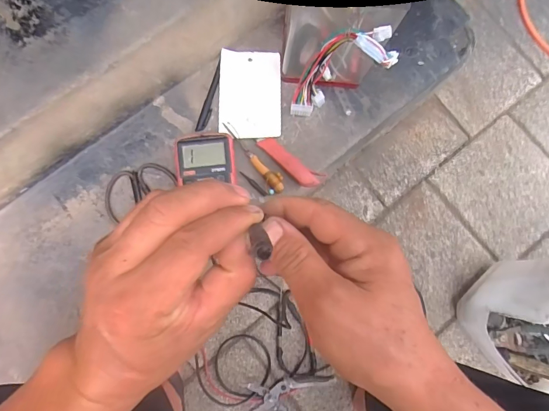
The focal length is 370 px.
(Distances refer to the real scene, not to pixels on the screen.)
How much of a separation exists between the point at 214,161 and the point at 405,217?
1.432ft

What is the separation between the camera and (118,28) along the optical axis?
0.471m

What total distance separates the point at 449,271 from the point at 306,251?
2.123 feet

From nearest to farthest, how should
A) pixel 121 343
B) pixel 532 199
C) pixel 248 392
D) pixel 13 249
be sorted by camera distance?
1. pixel 121 343
2. pixel 13 249
3. pixel 248 392
4. pixel 532 199

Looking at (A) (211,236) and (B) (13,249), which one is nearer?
(A) (211,236)

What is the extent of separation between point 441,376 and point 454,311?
2.041 feet

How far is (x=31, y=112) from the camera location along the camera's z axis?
44.5 cm

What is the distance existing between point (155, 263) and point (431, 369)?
0.164 m

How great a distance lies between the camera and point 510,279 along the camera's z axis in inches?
25.99

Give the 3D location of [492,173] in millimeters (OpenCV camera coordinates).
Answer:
(469, -69, 806)

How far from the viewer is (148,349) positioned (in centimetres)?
20.4

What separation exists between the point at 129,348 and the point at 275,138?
17.52 inches

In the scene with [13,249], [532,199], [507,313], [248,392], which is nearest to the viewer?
[13,249]

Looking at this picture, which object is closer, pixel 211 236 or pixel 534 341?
pixel 211 236

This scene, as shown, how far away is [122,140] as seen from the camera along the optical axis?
58.5cm

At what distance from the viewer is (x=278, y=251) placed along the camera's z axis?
237mm

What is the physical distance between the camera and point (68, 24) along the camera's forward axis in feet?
1.530

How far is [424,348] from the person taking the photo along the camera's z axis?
0.213m

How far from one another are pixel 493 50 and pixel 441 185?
0.334 meters

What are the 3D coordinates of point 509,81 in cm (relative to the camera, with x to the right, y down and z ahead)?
(52.5, -27.7, 83.4)

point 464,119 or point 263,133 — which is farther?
point 464,119

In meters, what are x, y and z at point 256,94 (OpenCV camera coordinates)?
(-0.029, -0.181, 0.610)

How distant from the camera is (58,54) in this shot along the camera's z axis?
462mm
